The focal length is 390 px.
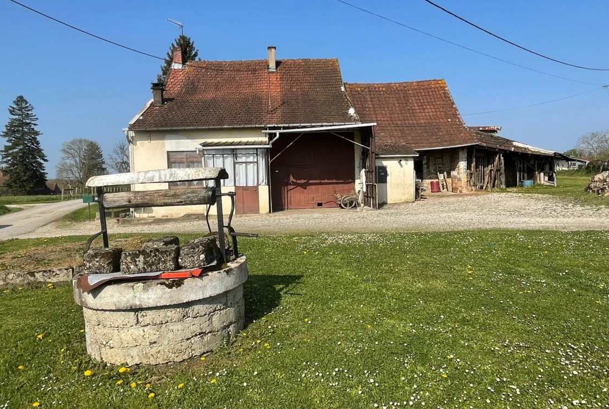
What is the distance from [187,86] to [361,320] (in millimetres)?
16437

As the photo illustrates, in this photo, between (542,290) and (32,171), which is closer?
(542,290)

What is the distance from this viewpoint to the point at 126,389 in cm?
317

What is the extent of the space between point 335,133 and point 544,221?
25.8ft

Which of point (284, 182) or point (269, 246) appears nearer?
point (269, 246)

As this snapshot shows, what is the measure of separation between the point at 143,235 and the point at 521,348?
8.71 meters

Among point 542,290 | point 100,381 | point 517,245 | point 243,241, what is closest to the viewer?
point 100,381

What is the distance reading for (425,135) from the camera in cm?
2008

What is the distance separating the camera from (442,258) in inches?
254

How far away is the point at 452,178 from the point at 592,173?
25.0m

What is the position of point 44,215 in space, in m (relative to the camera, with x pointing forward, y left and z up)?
(18.92, 12.69, -0.54)

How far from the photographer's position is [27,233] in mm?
12370

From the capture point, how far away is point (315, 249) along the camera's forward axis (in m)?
7.60

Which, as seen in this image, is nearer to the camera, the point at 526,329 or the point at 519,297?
the point at 526,329

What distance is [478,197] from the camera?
17.0m

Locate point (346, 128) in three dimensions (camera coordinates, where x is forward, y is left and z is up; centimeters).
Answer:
(1514, -163, 294)

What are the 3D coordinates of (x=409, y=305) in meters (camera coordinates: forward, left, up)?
(4.56, -1.22, -1.18)

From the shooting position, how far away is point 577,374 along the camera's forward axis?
10.1ft

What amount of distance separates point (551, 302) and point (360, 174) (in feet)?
40.9

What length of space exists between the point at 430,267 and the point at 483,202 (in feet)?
36.3

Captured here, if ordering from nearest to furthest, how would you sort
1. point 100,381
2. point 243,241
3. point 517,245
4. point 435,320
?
1. point 100,381
2. point 435,320
3. point 517,245
4. point 243,241

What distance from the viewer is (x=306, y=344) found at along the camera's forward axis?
3757 mm

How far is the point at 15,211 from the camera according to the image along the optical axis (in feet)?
75.5
